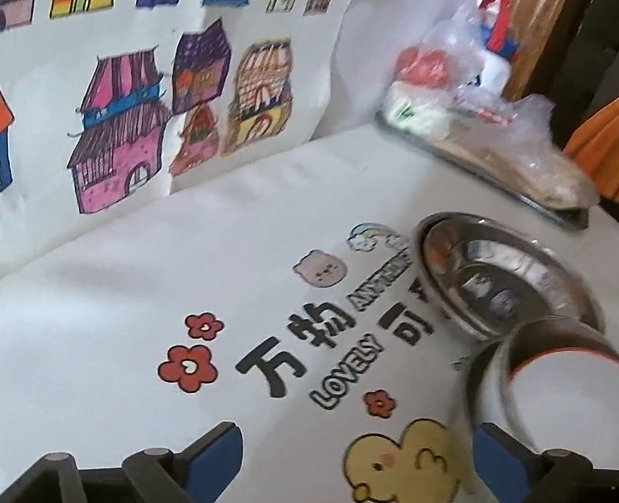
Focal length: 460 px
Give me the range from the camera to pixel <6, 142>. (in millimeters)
The camera is 212 millimeters from pixel <6, 142>.
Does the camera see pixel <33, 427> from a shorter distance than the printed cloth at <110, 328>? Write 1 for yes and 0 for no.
1
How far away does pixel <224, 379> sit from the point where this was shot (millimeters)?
I'd estimate 234 millimeters.
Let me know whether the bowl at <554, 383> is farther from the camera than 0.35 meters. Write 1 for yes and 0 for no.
0
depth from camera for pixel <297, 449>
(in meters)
Estimated at 0.211 meters.
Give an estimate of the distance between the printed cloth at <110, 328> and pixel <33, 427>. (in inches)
It comes to 2.9 inches.
